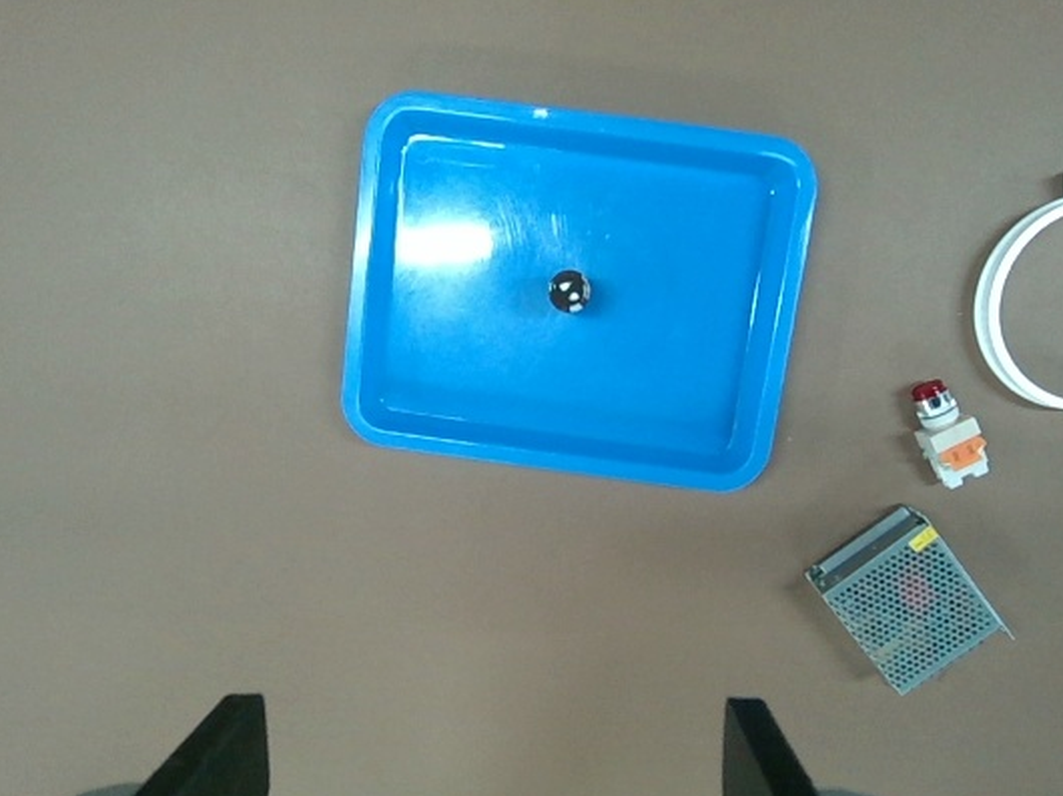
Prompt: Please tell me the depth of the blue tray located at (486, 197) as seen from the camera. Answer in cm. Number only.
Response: 59.7

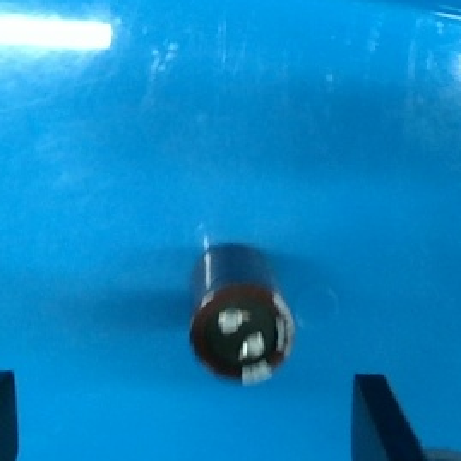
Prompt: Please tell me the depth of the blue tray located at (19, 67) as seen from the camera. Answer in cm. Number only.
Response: 21.9

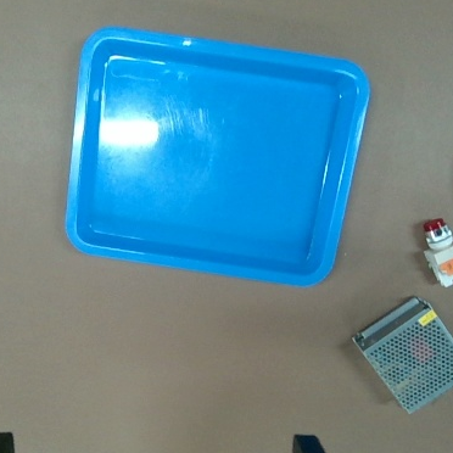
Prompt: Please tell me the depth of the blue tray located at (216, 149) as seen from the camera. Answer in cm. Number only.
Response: 57.9

